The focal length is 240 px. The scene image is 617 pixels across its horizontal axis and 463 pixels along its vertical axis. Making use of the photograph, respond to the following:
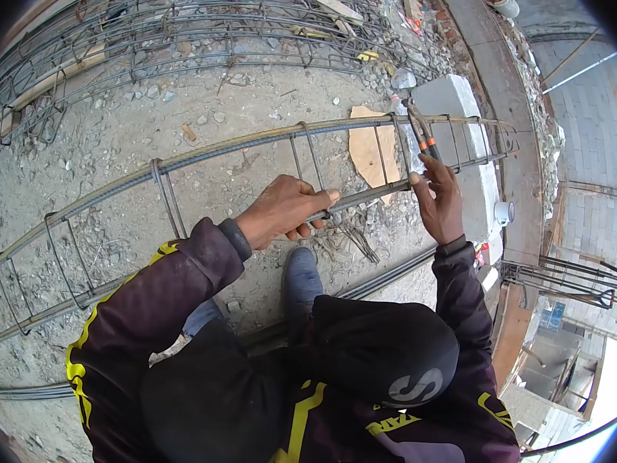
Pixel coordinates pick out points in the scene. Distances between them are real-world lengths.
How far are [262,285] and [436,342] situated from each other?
45.3 cm

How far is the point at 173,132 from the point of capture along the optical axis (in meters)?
0.454

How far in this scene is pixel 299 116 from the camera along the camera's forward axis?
574 millimetres

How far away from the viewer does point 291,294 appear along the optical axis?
1.808ft

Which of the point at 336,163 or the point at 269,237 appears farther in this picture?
the point at 336,163

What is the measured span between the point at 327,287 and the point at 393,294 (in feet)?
0.885

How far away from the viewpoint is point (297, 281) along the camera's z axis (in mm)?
563

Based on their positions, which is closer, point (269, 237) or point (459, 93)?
point (269, 237)

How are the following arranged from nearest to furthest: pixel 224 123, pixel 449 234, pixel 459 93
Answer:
1. pixel 449 234
2. pixel 224 123
3. pixel 459 93

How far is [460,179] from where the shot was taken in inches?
27.27

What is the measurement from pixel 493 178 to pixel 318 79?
2.264 ft

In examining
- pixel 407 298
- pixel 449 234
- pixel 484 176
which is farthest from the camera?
pixel 407 298

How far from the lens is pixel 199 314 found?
462mm

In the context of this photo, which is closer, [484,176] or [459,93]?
[459,93]

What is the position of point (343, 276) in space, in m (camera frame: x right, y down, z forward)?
(0.101, 0.130, 0.669)

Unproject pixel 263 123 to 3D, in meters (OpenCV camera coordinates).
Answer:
(-0.108, -0.264, 0.532)

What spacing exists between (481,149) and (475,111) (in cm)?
14.2

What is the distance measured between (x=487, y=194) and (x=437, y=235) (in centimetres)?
54.7

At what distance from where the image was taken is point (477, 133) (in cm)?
58.6

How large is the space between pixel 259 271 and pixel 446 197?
44.0cm

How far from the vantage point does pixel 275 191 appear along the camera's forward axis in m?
0.271

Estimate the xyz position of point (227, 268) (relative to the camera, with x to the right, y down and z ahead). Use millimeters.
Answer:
(-80, 36, 225)

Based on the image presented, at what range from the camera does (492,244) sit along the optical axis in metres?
0.951
